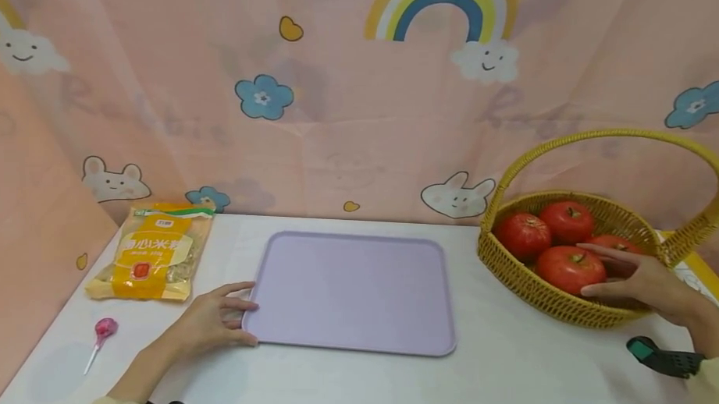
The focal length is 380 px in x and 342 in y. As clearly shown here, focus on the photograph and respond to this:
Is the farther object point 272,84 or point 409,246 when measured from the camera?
point 409,246

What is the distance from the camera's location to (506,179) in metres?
0.517

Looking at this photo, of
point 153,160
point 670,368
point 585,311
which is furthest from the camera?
point 153,160

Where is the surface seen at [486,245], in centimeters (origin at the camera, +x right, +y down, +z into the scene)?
(20.0, 7.5, 61.2)

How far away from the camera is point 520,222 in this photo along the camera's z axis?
24.13 inches

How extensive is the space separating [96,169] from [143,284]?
0.826 feet

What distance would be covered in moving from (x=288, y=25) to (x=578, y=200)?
56.6 cm

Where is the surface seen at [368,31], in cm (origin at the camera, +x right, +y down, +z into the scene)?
(1.1, -24.4, 48.1)

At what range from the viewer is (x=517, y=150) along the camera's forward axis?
24.25 inches

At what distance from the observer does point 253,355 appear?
51.7 centimetres

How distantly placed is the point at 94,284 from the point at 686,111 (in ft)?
2.993

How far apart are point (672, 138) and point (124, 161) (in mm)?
784

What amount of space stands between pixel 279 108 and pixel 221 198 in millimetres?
257

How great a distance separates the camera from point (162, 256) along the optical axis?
0.579m

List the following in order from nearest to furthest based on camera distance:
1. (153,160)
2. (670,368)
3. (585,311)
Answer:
(670,368), (585,311), (153,160)

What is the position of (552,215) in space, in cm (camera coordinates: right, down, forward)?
(31.7, 2.5, 63.9)

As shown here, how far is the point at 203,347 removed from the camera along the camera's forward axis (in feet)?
1.570

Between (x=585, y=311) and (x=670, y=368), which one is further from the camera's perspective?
(x=585, y=311)

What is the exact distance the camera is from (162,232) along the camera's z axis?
0.623 m

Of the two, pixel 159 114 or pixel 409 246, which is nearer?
pixel 159 114

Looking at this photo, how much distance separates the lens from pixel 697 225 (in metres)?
0.525

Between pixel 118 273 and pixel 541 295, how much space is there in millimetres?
628

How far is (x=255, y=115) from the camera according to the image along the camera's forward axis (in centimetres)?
56.8
